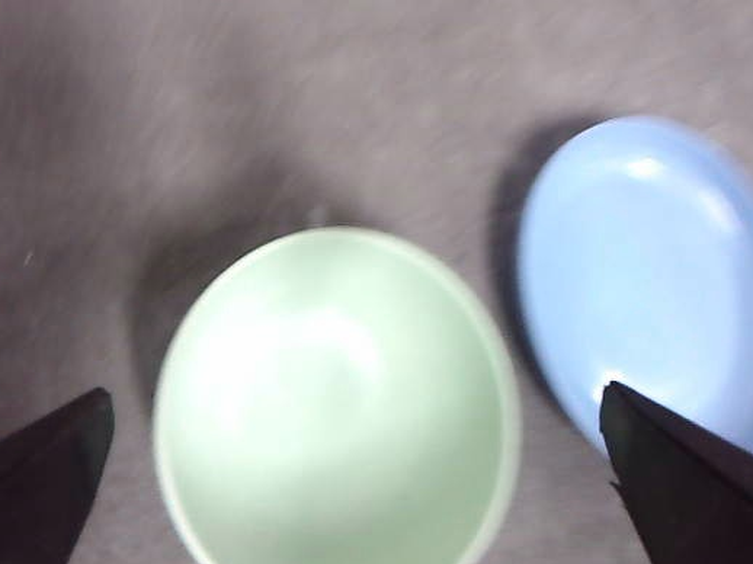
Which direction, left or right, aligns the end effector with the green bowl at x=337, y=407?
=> Left
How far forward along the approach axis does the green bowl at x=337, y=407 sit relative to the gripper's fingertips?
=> 14.6 centimeters
